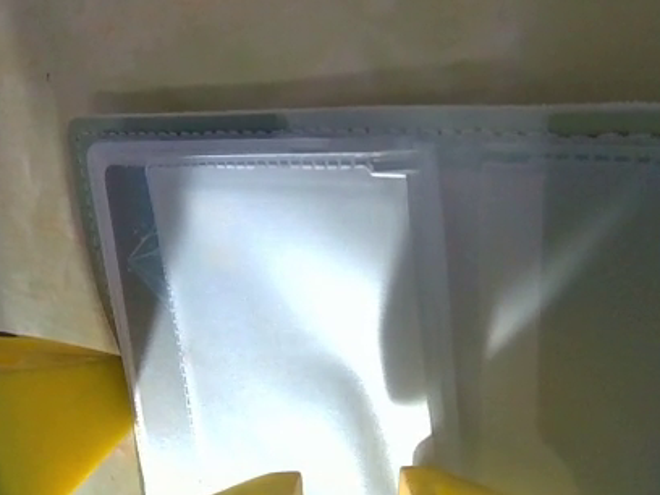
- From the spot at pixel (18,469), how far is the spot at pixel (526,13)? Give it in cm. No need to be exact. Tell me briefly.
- The distance is about 12 centimetres.
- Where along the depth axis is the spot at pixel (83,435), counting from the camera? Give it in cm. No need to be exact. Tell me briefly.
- It's 13 centimetres away.
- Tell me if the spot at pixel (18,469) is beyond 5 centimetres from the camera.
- yes
